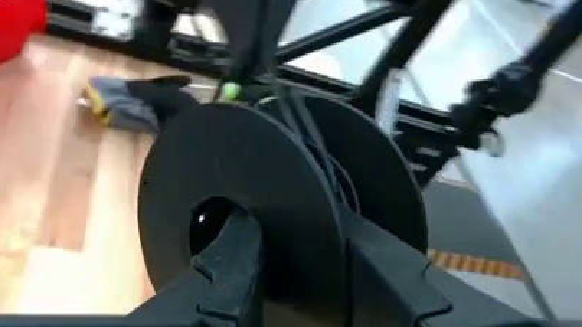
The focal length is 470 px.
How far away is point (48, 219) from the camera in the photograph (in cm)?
43.1

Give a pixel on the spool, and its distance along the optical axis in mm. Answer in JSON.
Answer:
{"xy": [262, 219], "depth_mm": 96}

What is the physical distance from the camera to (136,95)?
1.770 feet

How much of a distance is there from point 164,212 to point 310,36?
612mm

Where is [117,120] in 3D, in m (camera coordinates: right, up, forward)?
(-0.207, 0.051, 0.538)

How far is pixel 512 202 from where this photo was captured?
2492 millimetres

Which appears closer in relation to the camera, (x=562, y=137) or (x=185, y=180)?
(x=185, y=180)

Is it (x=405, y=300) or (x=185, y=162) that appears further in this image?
(x=185, y=162)

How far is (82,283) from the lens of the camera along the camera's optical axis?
40.8cm

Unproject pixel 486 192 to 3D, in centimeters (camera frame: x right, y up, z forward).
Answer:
(97.4, -14.2, 244.3)

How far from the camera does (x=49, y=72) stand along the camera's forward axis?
55.7 centimetres

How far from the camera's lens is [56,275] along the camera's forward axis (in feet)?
1.315

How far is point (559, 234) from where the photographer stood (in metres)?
2.487

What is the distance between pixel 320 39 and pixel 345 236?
2.081 feet

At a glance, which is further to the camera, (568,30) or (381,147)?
(568,30)

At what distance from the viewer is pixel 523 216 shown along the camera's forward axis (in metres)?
2.440

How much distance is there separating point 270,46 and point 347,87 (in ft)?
2.243

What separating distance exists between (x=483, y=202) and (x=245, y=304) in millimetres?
2497
